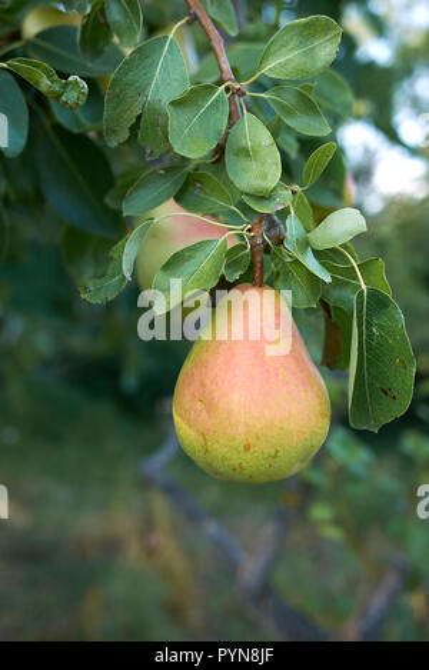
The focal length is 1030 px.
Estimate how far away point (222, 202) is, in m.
0.51
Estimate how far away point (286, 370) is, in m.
0.49
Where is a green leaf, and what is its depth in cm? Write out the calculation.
Position in the image: (379, 362)
Edges: (376, 289), (378, 429)
Span in pixels = sqrt((378 - 376)^2 + (429 - 289)^2) = 140 px
True span: about 6.5 cm
Distance from the camera = focal length * true span / span in pixels = 1030 * 6.5 / 140 = 47.8 cm
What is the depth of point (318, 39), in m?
0.50
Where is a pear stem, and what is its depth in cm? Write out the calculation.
Position in the image: (258, 250)
Edges: (258, 217), (258, 286)
Span in pixels = 286 - 217 = 69 px
True span: about 3.3 cm
Distance from the camera = focal length * true span / span in pixels = 1030 * 3.3 / 69 = 49.3 cm
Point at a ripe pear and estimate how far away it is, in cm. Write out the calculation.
Position in the image: (250, 393)
Edges: (249, 285), (252, 482)
Span in pixels = sqrt((252 - 249)^2 + (482 - 285)^2) = 197 px
True span: about 9.3 cm
Distance from the camera = focal length * true span / span in pixels = 1030 * 9.3 / 197 = 48.6 cm
